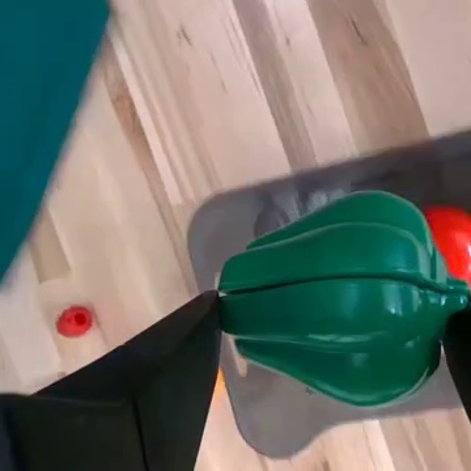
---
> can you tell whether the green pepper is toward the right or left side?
right
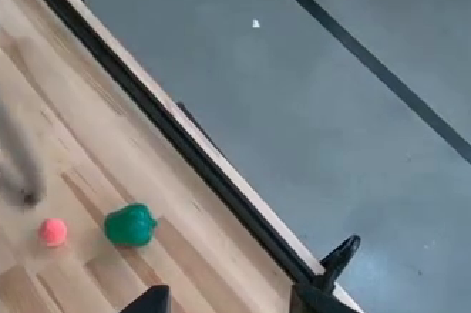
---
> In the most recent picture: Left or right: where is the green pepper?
left
